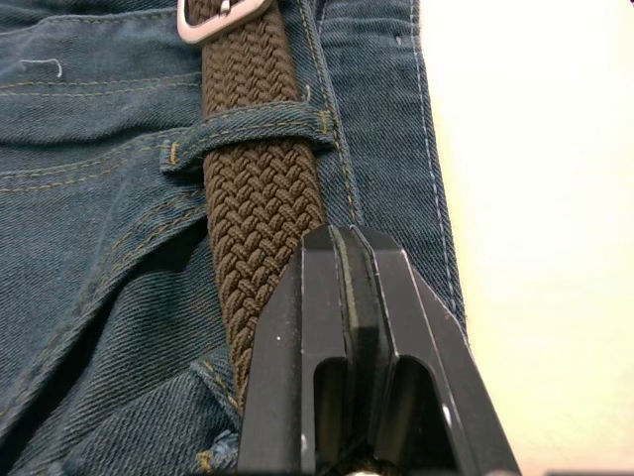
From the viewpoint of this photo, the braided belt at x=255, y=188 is 9.8 cm away.
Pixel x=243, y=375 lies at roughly 7.6 cm from the camera.
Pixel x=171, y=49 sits 13.9 cm from the camera.
